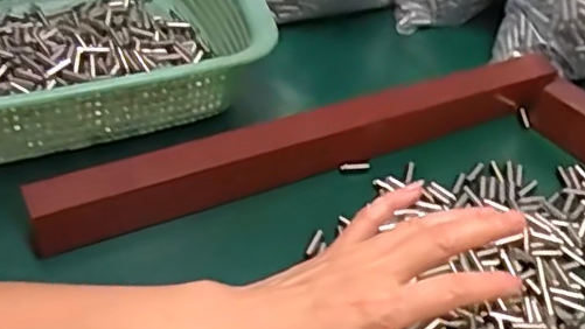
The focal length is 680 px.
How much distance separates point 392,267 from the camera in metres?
0.33

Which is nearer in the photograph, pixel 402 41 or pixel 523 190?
pixel 523 190

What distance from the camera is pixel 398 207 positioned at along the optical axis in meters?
0.36

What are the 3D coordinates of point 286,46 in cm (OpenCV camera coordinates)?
(-0.5, -10.1, 58.4)

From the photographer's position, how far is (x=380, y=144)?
490mm

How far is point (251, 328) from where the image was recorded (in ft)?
1.04

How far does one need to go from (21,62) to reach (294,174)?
0.686ft

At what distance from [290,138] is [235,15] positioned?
0.12 m

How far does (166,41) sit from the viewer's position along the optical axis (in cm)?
53.1

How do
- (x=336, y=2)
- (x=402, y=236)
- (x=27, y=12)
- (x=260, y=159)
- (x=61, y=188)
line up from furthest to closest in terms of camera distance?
(x=336, y=2) > (x=27, y=12) > (x=260, y=159) > (x=61, y=188) > (x=402, y=236)

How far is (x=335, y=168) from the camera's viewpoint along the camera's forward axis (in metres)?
0.48

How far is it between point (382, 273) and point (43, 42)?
32.0 centimetres

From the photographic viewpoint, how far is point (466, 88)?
509 millimetres

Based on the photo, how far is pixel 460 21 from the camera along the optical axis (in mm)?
643

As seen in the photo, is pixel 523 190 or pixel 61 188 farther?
pixel 523 190

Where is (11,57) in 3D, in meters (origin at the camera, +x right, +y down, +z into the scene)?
(-0.198, -0.075, 0.490)

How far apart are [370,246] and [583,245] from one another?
19.0cm

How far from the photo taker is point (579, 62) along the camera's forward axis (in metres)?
0.56

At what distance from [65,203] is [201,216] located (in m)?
0.09

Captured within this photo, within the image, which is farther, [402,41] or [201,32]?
[402,41]

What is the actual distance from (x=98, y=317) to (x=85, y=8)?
32.7 centimetres

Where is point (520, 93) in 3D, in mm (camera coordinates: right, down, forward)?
(180, -56, 537)

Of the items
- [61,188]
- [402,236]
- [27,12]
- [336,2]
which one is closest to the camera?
[402,236]
